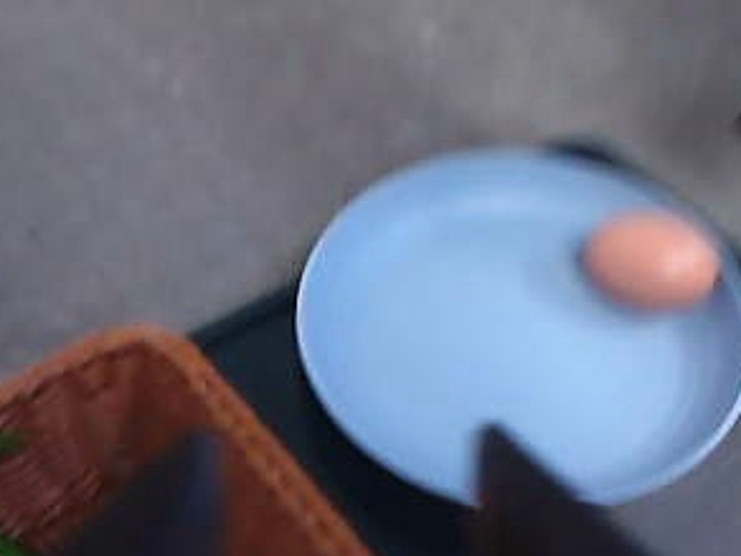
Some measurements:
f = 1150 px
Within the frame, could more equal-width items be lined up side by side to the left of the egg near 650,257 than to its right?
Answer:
yes
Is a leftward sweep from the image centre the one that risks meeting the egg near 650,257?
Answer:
no
